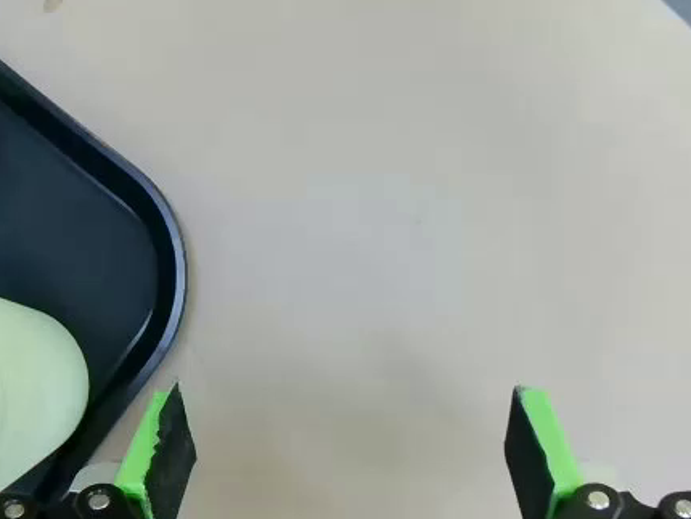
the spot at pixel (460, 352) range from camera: 25.9 centimeters.
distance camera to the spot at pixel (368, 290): 25.7 centimeters.
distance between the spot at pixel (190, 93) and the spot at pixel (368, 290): 12.2 centimeters.
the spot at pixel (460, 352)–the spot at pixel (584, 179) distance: 11.1 centimeters.
